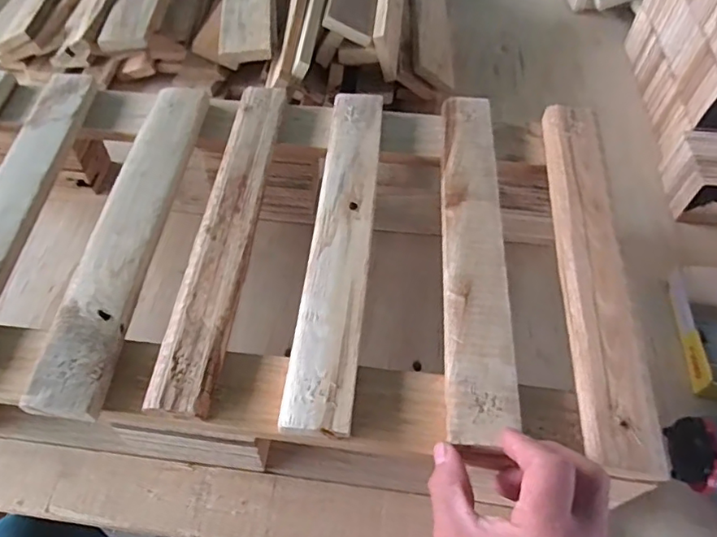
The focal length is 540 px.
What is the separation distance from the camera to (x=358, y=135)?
0.538 meters

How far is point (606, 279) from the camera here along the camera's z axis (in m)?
0.444

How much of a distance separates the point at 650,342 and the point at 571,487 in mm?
333

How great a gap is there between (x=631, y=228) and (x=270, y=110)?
0.432 meters

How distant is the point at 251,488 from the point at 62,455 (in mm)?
174

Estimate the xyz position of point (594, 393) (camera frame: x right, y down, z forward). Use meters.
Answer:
(0.161, 0.087, 0.387)

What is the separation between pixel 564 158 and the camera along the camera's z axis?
1.712 feet

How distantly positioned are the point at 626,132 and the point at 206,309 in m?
0.629

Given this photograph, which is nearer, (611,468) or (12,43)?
(611,468)

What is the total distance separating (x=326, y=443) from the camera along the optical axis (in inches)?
14.76

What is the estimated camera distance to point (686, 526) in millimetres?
482

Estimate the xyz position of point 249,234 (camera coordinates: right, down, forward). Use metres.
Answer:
(-0.095, -0.029, 0.465)

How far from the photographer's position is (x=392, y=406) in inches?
15.47

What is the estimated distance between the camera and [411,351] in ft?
1.824

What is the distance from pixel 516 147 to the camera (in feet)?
1.837

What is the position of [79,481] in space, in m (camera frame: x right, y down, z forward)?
(-0.244, 0.186, 0.442)

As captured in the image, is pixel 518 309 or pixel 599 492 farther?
pixel 518 309

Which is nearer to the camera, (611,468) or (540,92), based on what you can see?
(611,468)

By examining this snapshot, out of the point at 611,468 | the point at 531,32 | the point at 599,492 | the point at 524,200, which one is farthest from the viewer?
the point at 531,32

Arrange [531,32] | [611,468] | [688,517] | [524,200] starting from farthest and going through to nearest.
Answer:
1. [531,32]
2. [524,200]
3. [688,517]
4. [611,468]

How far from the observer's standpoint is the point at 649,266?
63.2 cm

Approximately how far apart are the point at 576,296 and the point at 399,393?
0.156 metres

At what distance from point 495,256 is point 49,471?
1.395ft
